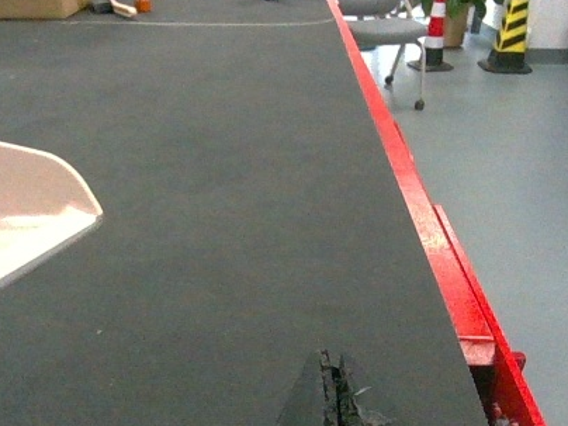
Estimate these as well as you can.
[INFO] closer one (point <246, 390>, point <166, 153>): Point <246, 390>.
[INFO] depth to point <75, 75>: 108.7 cm.
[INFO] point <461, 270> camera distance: 52.9 cm.
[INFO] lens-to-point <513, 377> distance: 39.4 cm.
